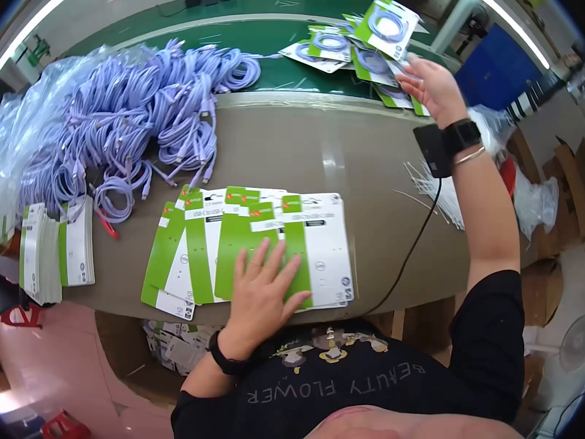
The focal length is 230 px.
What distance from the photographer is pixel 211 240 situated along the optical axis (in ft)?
1.101

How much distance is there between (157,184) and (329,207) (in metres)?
0.310

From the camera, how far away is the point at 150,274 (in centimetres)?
30.9

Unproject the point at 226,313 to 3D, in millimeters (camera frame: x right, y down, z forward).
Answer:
(-103, 146, 318)

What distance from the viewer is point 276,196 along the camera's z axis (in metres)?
0.365

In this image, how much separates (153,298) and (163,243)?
0.310 ft

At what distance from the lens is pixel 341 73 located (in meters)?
0.451

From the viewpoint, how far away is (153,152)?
1.159ft

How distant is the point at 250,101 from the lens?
0.416 metres

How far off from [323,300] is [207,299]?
180 millimetres

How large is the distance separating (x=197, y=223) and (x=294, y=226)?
0.516 feet

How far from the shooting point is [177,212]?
33.6 centimetres

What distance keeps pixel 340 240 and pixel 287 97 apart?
1.027ft

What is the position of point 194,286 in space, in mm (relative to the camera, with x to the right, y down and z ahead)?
(-152, 104, 316)

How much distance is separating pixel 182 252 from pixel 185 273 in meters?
0.032

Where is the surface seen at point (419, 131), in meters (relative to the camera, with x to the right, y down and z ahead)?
(0.156, -0.108, 0.228)

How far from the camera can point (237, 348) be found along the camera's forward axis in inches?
10.10

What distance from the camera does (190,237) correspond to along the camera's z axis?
0.332 meters
